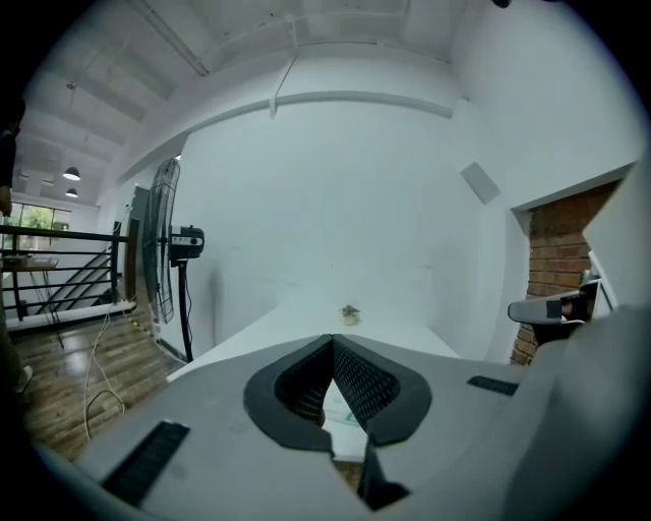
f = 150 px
Distance from the spot at pixel (x=372, y=317) to the spot at pixel (x=220, y=285) in metres?
0.872
Is the spot at pixel (x=189, y=240) further back in the scene than the spot at pixel (x=220, y=285)?
No
Tell me how far into the scene the spot at pixel (x=368, y=180) sits, measured from the camera. Give it in metres.
0.701
what is distance of the spot at pixel (x=372, y=317) to the camera
Give it in metres.
0.690
how far is it the spot at pixel (x=299, y=278) to the spot at pixel (x=312, y=265)
Give it in metres.
0.093
Give me the range from the camera to the spot at pixel (x=299, y=278). Give it in metres.
0.740
how far between the spot at pixel (x=189, y=240) and the spot at pixel (x=421, y=271)
Give it in metres.
1.083
